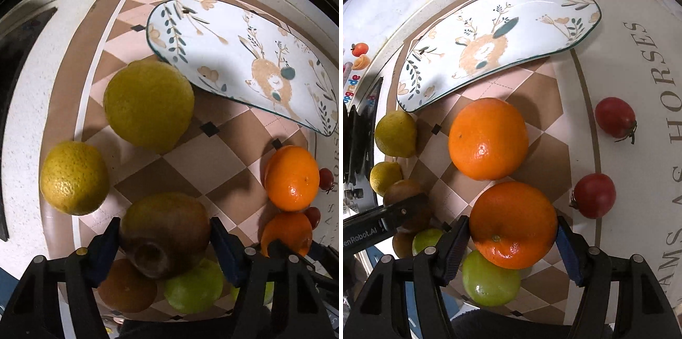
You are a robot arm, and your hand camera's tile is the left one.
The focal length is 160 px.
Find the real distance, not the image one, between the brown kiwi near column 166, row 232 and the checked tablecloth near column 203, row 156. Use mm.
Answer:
55 millimetres
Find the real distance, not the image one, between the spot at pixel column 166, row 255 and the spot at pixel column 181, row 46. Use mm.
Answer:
144 millimetres
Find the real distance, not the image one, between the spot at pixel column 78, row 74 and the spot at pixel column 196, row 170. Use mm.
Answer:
120 millimetres
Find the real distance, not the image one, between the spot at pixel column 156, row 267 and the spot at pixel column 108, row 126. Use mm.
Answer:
99 millimetres
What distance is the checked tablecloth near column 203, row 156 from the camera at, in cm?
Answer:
Maybe 10.7 centimetres.
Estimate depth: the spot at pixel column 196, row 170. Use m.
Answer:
I'd say 0.107 metres.
